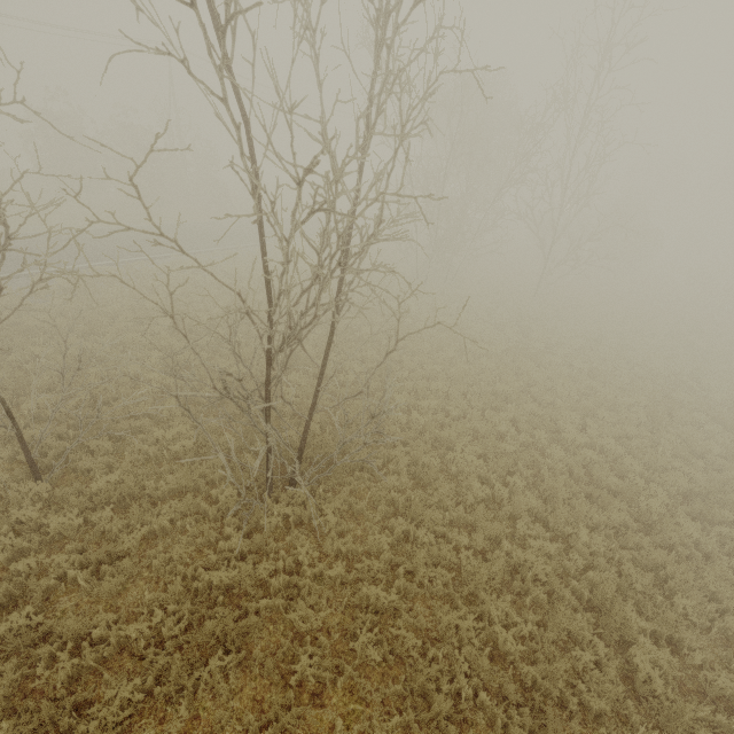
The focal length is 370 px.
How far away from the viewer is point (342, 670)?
590cm

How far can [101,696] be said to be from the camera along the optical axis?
5.28 meters

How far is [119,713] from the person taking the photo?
480 centimetres

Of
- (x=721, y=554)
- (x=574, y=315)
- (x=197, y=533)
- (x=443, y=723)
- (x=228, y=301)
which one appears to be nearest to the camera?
(x=443, y=723)

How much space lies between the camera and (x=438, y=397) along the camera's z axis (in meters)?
12.1

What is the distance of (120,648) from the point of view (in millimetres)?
5785

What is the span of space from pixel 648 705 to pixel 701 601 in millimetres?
3033

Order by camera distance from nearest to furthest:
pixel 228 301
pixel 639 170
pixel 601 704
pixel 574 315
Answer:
1. pixel 601 704
2. pixel 228 301
3. pixel 574 315
4. pixel 639 170

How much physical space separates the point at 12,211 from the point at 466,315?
1207 inches

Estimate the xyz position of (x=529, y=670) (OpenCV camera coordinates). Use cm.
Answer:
(278, 520, 629)

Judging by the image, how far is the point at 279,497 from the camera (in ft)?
27.7

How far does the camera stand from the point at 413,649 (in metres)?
6.32

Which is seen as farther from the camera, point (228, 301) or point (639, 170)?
point (639, 170)

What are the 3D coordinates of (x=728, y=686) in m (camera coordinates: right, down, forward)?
(5.93, 5.23, 6.01)

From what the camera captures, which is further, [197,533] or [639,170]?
[639,170]

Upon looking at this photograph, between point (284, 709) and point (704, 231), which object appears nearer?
point (284, 709)

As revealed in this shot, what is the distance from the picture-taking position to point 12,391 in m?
10.2

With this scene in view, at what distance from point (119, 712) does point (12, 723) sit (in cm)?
137

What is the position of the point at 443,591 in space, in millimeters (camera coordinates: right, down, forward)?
(1482, 4358, 7133)
